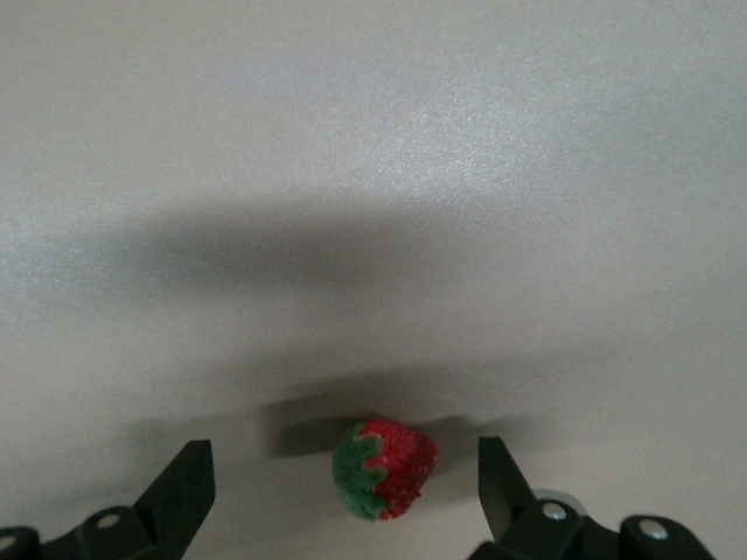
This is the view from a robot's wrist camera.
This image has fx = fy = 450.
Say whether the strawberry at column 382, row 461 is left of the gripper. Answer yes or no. no
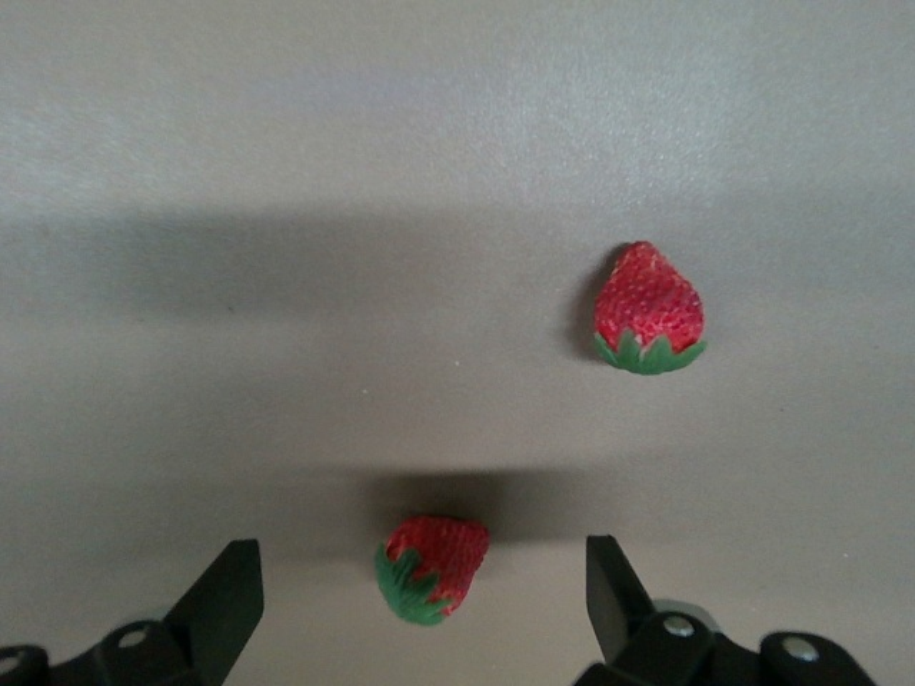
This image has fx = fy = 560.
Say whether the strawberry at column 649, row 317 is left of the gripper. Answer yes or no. no
